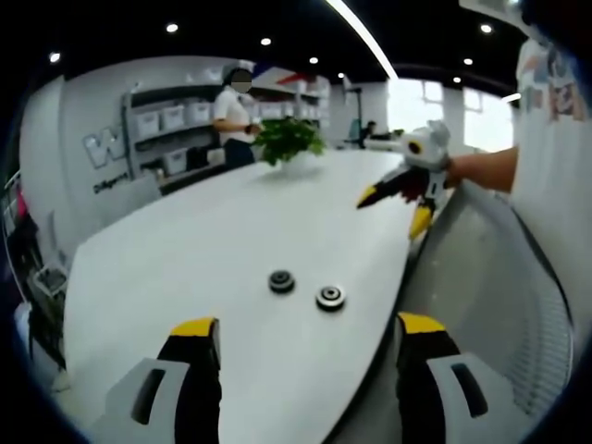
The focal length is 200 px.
What's farther from the viewpoint: the point at x=402, y=344 or the point at x=362, y=223? -> The point at x=362, y=223
How far away does the point at x=388, y=67 sit from the point where this was shot, in millimetres? A rough figure will do. Say it as you would aloud. -> Three thousand one millimetres
Which object, the point at x=344, y=314 or the point at x=178, y=180, has more distance to the camera? -> The point at x=178, y=180
how far the point at x=388, y=67 from the point at x=178, y=180
(in millimetres) A rough figure will do. Say it as you would aloud. -> Four thousand six hundred sixty millimetres
